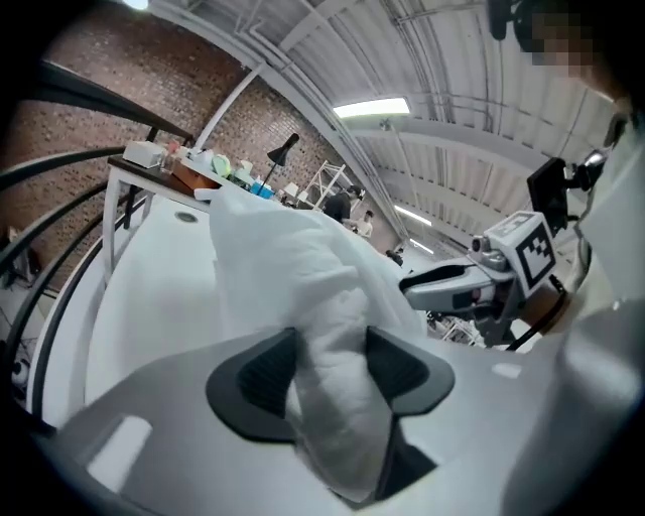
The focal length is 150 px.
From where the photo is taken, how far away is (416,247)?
5502 mm

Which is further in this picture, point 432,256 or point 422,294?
point 432,256

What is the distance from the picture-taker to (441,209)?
11.261 ft

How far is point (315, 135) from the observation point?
2.589 meters

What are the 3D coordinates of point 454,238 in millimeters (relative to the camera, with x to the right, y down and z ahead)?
(3702, -469, 3663)

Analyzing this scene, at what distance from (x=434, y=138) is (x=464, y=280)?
2.323 meters

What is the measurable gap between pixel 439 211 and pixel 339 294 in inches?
192.16

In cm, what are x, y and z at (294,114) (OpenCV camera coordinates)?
(-56.5, -251.7, 213.6)

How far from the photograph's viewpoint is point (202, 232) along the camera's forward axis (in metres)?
0.318

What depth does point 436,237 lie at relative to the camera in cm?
463.9

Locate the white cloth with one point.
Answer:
(338,354)

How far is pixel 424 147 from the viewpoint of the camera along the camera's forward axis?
203.5 cm

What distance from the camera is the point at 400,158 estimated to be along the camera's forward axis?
9.178ft

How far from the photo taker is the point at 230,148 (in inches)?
75.49

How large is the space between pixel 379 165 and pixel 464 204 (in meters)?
2.320

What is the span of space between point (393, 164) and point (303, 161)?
2.126m

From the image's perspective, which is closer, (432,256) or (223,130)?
(223,130)

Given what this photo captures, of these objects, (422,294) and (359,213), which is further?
(359,213)
